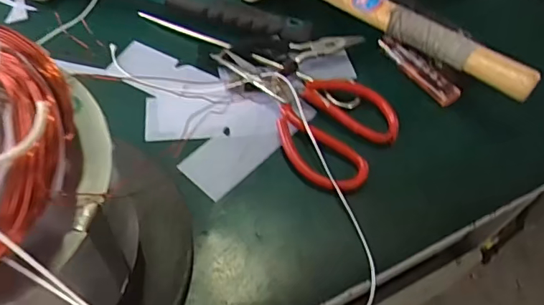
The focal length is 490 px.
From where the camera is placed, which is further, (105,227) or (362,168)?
(362,168)

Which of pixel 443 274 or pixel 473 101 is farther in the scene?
pixel 443 274

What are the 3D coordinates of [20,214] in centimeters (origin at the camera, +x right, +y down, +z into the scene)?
(-9.0, 2.2, 17.6)

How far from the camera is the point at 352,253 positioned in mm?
351

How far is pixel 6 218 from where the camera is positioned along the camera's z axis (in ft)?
0.57

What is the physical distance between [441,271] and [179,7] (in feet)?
1.75

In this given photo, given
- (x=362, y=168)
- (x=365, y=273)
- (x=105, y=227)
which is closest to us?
(x=105, y=227)

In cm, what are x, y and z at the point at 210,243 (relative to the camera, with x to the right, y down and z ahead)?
(-4.4, 6.6, 35.2)

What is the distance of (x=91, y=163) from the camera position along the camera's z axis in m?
0.23

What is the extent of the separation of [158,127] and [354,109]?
0.545 ft

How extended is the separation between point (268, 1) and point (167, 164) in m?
0.21

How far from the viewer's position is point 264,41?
1.458ft

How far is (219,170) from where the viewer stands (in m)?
0.38

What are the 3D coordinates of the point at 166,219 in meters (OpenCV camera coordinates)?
(-0.074, 0.047, 0.344)

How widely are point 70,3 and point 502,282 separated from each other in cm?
103.7

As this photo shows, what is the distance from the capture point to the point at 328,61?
1.462 feet

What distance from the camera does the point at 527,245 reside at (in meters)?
1.22

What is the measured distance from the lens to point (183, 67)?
0.43m

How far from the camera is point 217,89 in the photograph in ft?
1.38

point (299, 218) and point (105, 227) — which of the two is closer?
point (105, 227)

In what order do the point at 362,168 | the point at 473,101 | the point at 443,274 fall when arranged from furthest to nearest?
the point at 443,274, the point at 473,101, the point at 362,168

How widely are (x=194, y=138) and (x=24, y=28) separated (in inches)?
7.76

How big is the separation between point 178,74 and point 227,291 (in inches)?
7.75
